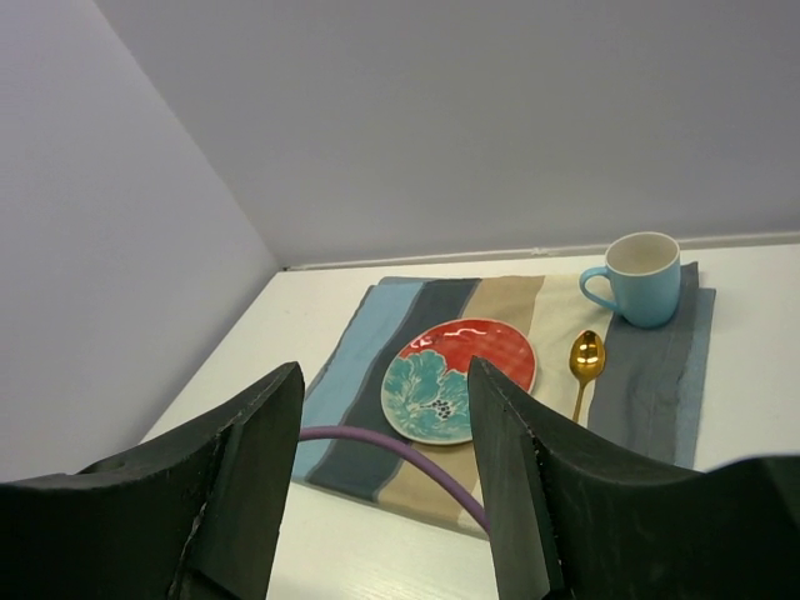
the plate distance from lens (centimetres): 68.5
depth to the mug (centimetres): 61.4
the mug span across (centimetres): 9.8
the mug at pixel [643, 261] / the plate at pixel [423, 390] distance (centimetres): 33.0
